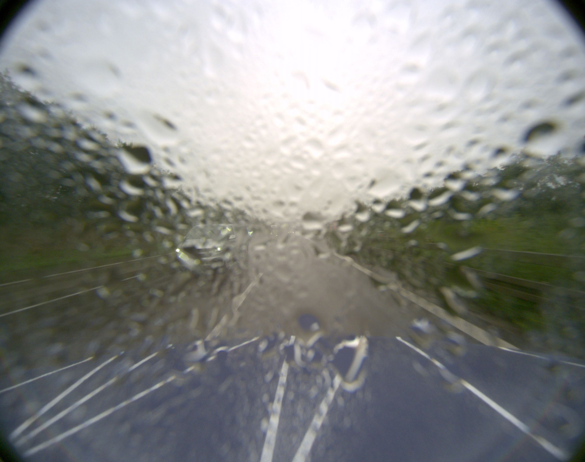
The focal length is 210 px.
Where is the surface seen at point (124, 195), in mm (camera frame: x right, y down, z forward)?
(-20471, -4592, 24895)

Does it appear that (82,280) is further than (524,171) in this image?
No

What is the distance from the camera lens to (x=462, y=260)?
14.6 feet

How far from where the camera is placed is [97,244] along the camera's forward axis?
1807 cm

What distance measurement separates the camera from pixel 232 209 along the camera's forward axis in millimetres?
63106

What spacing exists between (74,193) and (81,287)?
20866mm

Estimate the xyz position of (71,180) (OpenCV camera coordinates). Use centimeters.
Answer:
(-2204, -525, 2039)

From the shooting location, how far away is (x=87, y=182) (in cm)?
2060

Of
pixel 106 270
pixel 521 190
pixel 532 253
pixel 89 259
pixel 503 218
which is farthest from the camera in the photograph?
pixel 521 190

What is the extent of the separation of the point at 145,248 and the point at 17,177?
996 centimetres

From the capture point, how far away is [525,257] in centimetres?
378

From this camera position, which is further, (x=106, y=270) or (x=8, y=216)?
(x=8, y=216)

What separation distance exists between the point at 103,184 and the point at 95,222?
3.85 meters

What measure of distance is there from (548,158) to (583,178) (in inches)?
317

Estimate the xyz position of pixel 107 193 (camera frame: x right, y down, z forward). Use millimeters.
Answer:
(-18455, -3957, 20415)

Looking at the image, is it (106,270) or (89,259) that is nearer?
(106,270)

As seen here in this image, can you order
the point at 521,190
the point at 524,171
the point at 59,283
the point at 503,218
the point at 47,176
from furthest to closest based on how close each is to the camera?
the point at 521,190
the point at 503,218
the point at 524,171
the point at 47,176
the point at 59,283

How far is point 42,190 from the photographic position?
17.3 metres

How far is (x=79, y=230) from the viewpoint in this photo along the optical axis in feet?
57.3

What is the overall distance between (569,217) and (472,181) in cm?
1735

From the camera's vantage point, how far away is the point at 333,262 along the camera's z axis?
35.0 feet

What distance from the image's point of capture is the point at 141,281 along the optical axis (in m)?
7.27

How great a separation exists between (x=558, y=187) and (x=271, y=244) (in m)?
36.3
